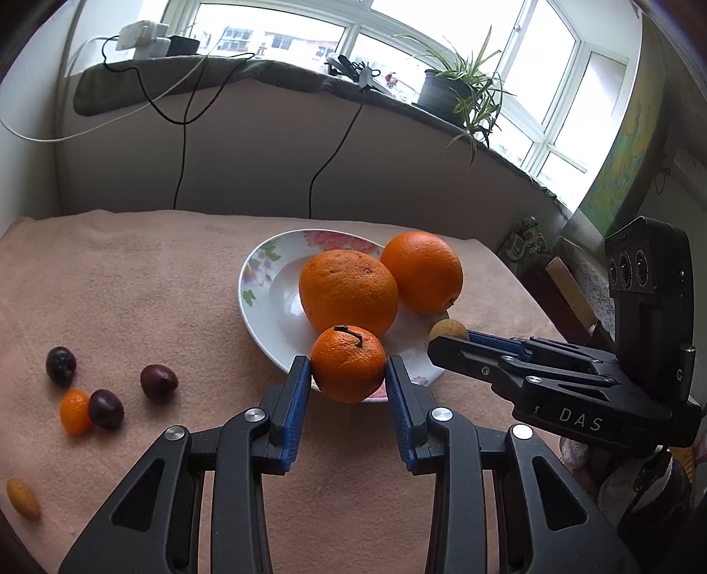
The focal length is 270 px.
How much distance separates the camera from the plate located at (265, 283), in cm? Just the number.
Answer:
20.2
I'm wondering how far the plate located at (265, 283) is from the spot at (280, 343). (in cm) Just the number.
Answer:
5.7
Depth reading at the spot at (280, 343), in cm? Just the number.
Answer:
16.7
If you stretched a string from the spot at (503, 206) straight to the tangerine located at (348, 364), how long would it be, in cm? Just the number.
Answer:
77.4
